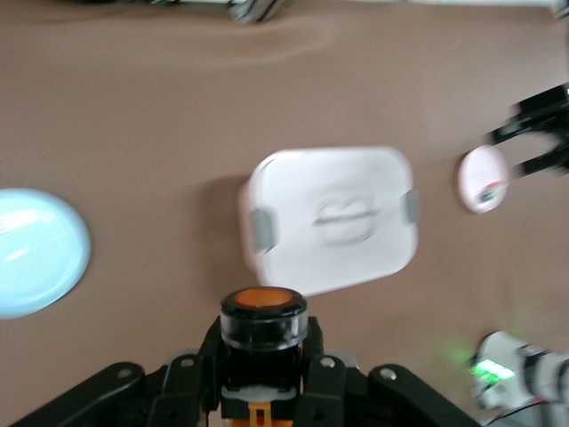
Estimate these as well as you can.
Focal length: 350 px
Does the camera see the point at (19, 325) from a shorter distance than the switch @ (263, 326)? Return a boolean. False
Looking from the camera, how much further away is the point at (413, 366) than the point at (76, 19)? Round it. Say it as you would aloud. Thirty-two centimetres.
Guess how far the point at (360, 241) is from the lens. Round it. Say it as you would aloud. Sixty-two centimetres.
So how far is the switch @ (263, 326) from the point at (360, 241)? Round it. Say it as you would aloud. Fifty-two centimetres.
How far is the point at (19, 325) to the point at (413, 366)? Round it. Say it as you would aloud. Eighty-five centimetres.
